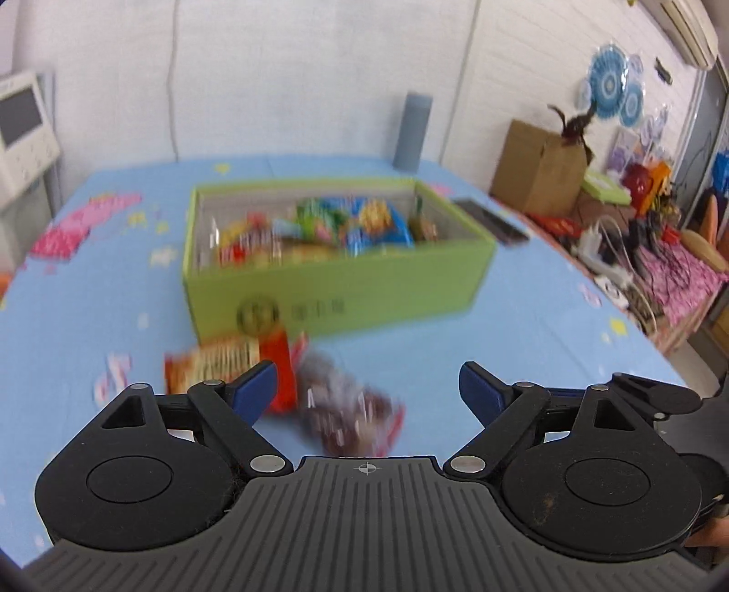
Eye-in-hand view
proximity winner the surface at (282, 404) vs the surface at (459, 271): The surface at (282, 404)
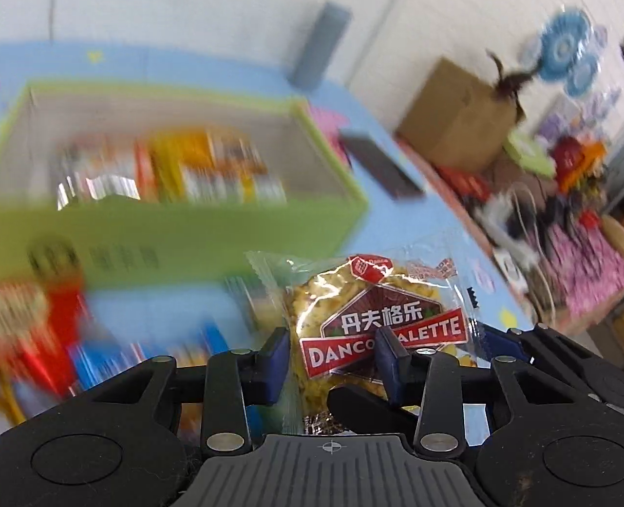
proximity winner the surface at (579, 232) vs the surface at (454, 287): The surface at (454, 287)
